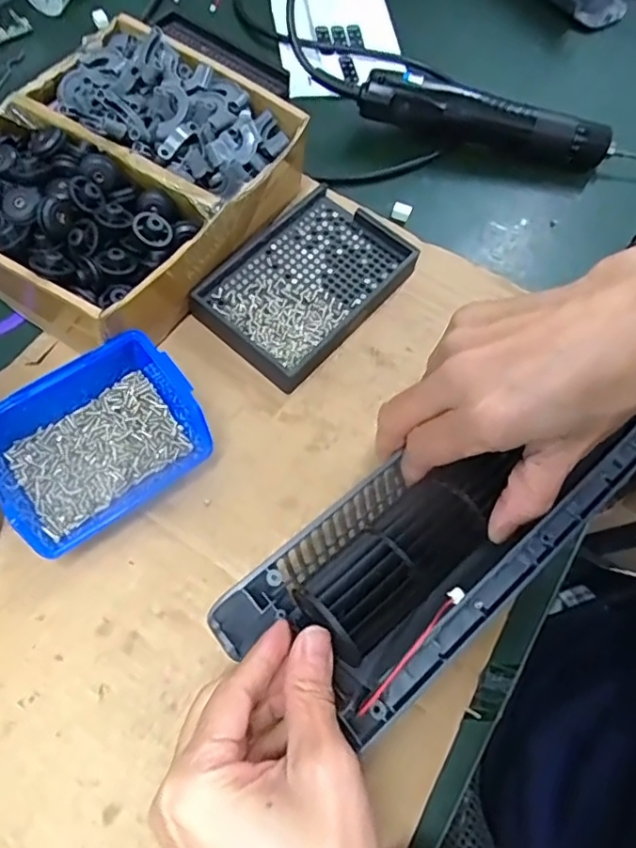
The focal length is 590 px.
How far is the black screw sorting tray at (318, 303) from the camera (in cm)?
40.4
